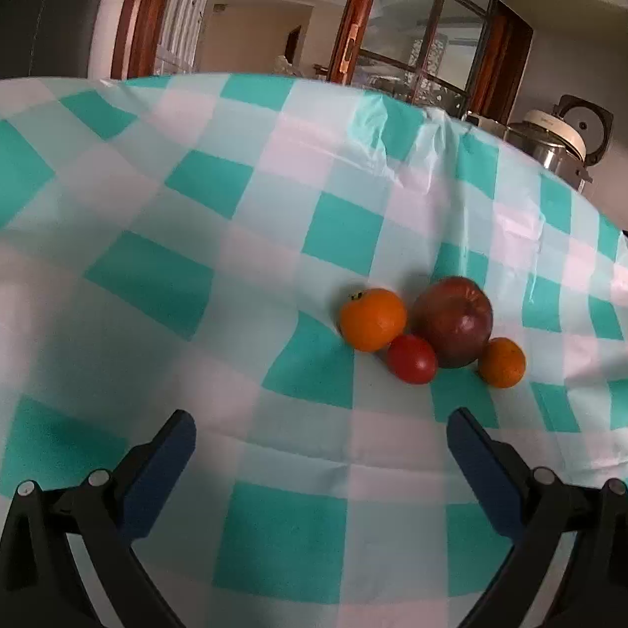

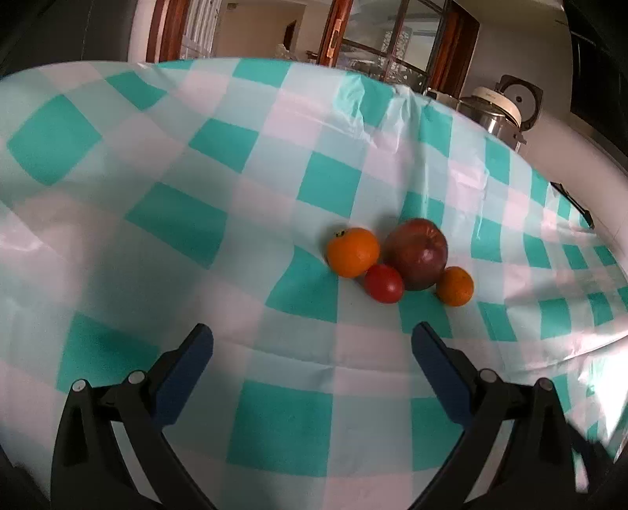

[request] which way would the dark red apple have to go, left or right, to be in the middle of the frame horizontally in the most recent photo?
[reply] Left.
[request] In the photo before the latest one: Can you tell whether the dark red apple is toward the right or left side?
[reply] Right.
